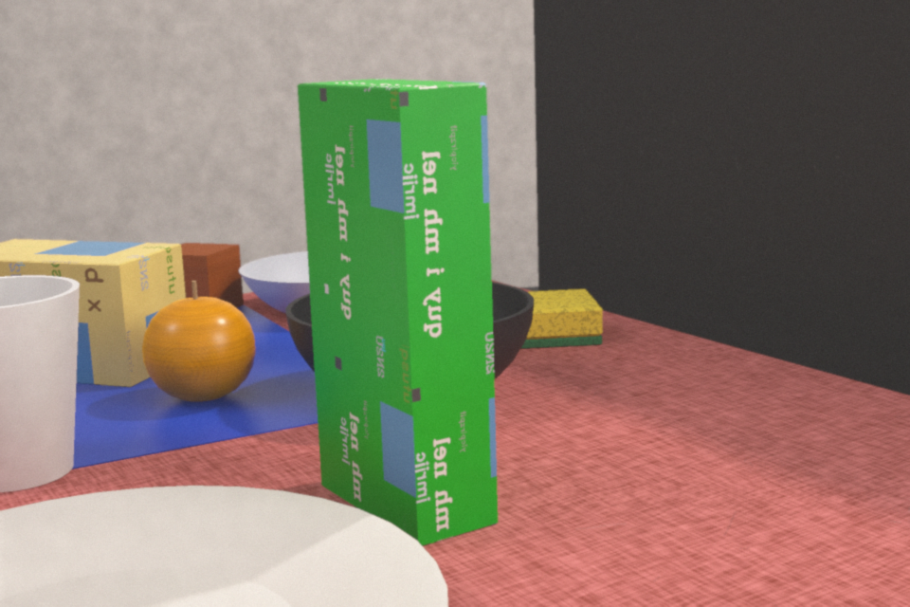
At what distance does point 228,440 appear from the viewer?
2.024 ft

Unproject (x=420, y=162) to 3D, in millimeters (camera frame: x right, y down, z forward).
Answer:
(-13, -52, 452)

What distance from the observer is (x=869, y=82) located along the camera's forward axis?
788 millimetres

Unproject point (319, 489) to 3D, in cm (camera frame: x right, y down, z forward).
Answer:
(-6.1, 8.4, 54.7)

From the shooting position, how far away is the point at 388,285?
0.47m

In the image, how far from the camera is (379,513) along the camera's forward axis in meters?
0.51

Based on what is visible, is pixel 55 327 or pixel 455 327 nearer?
pixel 455 327

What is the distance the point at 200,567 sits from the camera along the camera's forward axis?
460mm

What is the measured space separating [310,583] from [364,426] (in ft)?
0.28

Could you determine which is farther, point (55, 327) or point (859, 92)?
point (859, 92)

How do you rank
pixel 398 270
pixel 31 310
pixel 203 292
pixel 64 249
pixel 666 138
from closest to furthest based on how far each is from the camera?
pixel 398 270, pixel 31 310, pixel 64 249, pixel 203 292, pixel 666 138

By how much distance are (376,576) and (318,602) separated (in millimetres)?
22

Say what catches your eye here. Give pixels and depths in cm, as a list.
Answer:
- box (402, 299): 46.3 cm

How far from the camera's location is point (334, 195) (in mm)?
497

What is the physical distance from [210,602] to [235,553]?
1.33 inches

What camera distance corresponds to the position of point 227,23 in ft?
12.71

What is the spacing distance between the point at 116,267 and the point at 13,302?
106 millimetres

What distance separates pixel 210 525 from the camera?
48.1cm
